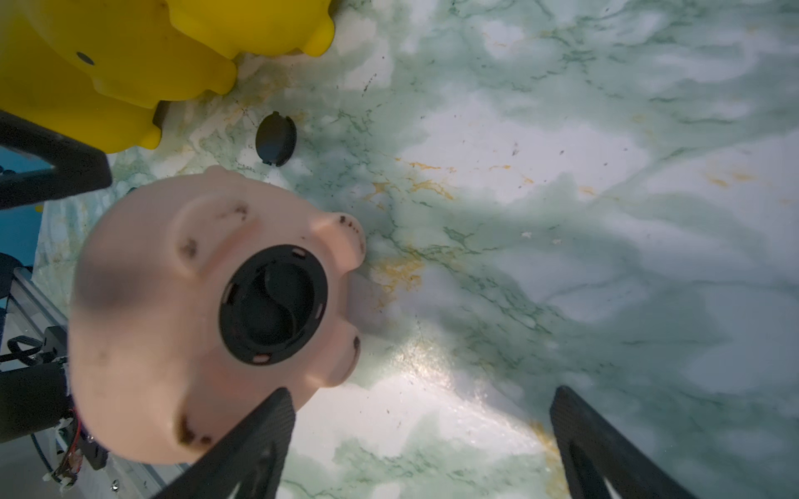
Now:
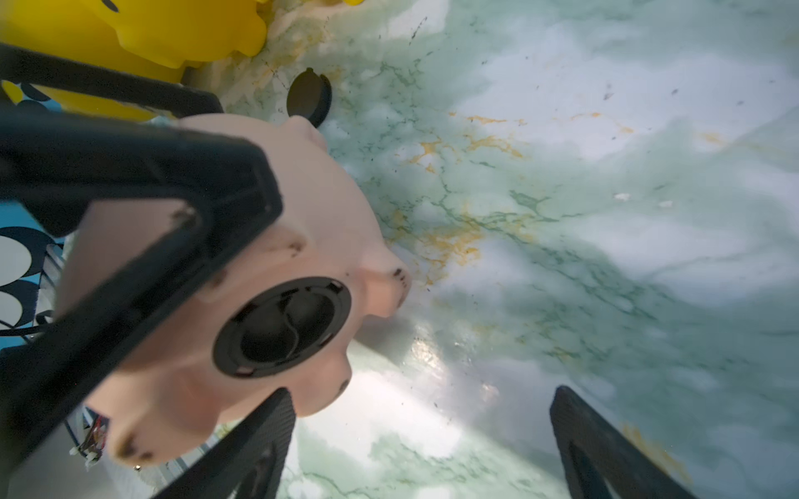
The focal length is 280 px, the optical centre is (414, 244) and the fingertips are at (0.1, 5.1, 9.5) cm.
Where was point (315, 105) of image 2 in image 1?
[281, 144]
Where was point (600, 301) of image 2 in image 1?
[511, 319]
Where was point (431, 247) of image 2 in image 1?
[382, 274]
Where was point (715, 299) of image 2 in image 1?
[591, 316]
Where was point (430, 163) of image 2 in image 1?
[380, 201]
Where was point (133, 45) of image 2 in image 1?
[109, 91]
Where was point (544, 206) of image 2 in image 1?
[469, 241]
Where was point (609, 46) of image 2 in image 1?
[516, 112]
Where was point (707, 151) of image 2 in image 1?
[584, 201]
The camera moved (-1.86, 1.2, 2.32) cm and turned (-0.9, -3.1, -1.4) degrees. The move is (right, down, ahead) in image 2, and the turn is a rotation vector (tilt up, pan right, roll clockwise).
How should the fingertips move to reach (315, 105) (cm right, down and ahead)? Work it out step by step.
Same point in image 1: (281, 144)
Lens distortion: small
Corrected for the turn = (281, 144) rotated by (0.9, 3.1, 1.4) degrees = (301, 138)
Parallax in y = 138 - 105 = 33 px
Pixels from centre = 138 - 244 = -106 px
Depth = (focal length · move down - pixels from centre · move ahead) / parallax = (280 · 1.2 - (-106) · 2.32) / 33 = (336 - (-245.92)) / 33 = 581.92 / 33 = 17.6 cm
Right of the camera ≈ -6.3 cm
Down from the camera ≈ -8.2 cm
From the fingertips = (right, down, depth) - fingertips = (-6.3, -8.2, 17.6) - (0.1, 5.1, 9.5) = (-6.4, -13.3, 8.1) cm
Would the fingertips close on that exact spot? no
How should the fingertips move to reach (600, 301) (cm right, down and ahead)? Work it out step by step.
Same point in image 1: (511, 319)
Lens distortion: small
Corrected for the turn = (511, 319) rotated by (0.9, 3.1, 1.4) degrees = (526, 318)
Parallax in x = 526 - 600 = -74 px
Pixels from centre = 526 - 414 = 112 px
Depth = (focal length · move right - pixels from centre · move ahead) / parallax = (280 · (-1.86) - 112 · 2.32) / (-74) = (-520.8 - 259.84) / (-74) = -780.64 / (-74) = 10.5 cm
Right of the camera ≈ 6.9 cm
Down from the camera ≈ 2.0 cm
From the fingertips = (right, down, depth) - fingertips = (6.9, 2.0, 10.5) - (0.1, 5.1, 9.5) = (6.8, -3.1, 1.0) cm
Would the fingertips close on that exact spot? no
